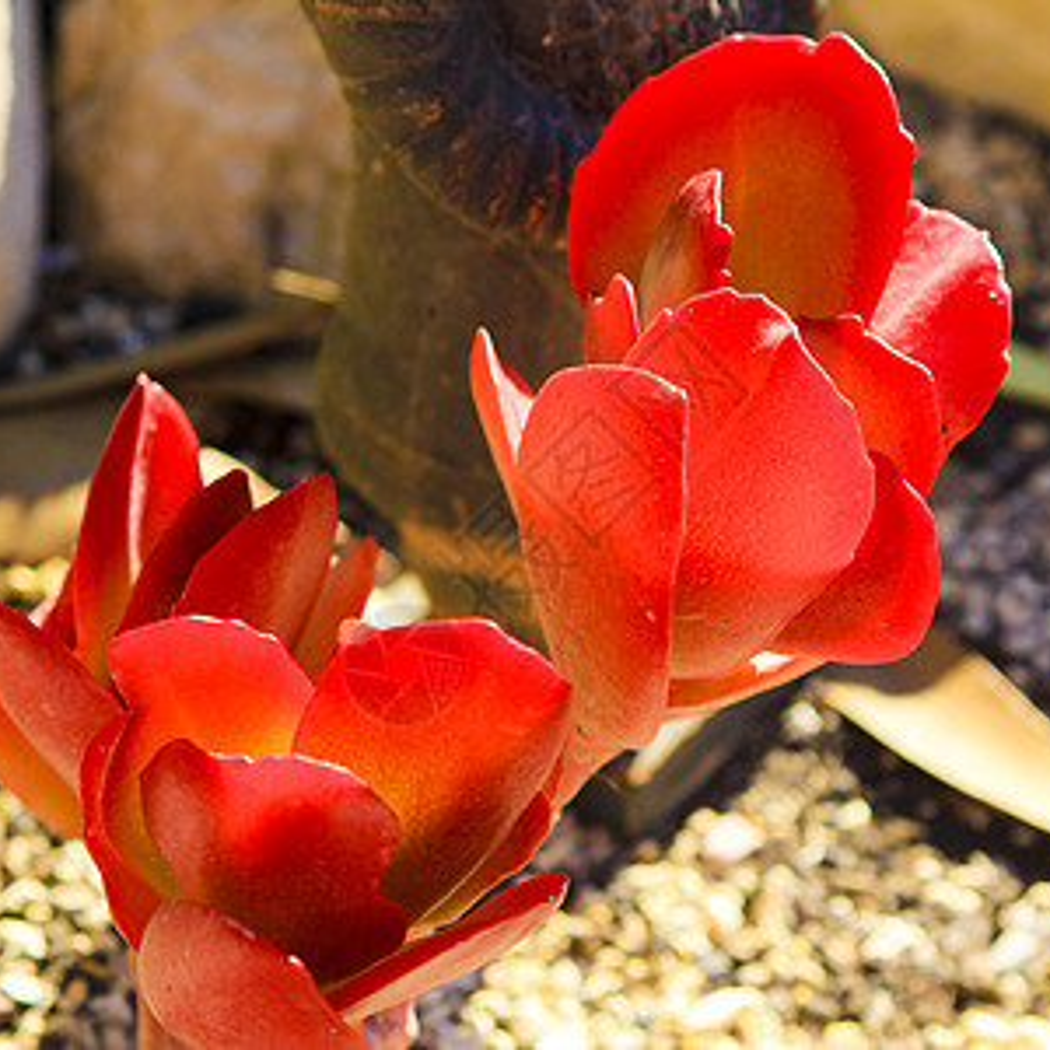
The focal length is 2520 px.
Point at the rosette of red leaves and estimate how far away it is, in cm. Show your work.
Pixel: (747, 393)
Edge pixels: (642, 743), (831, 36)
Span in pixels = √((831 - 642)² + (743 - 36)²) = 732 px
True span ≈ 15.8 cm
Depth = focal length · true span / span in pixels = 2520 · 15.8 / 732 = 54.4 cm
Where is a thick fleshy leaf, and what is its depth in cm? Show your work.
Pixel: (607, 540)
Edge pixels: (600, 365), (614, 750)
Span in pixels = √((614 - 600)² + (750 - 365)²) = 385 px
True span ≈ 8.1 cm
Depth = focal length · true span / span in pixels = 2520 · 8.1 / 385 = 53.0 cm
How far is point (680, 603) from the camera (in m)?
0.541
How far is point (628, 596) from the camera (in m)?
0.529
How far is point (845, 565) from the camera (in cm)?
52.9
